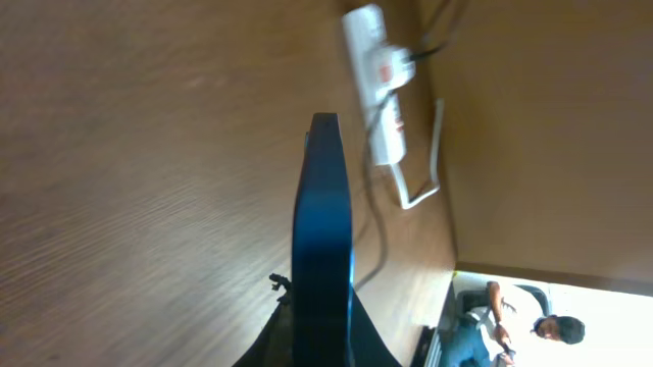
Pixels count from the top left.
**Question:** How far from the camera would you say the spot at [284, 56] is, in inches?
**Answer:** Roughly 12.2 inches from the viewpoint.

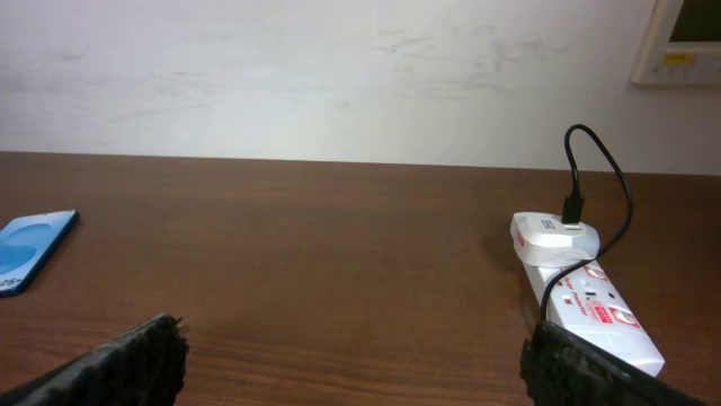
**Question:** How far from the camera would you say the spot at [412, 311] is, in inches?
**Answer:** Roughly 13.0 inches from the viewpoint.

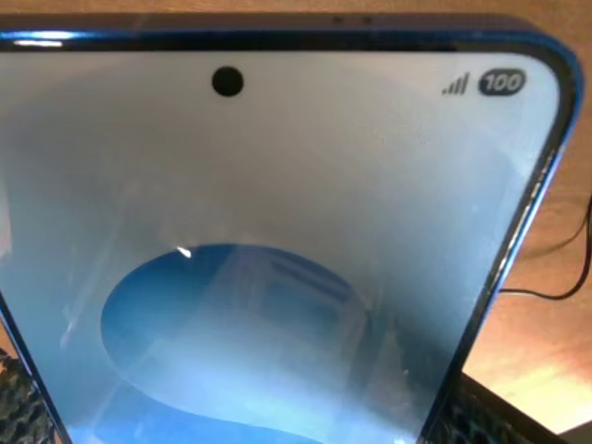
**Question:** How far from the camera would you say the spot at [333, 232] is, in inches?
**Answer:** Roughly 2.6 inches from the viewpoint.

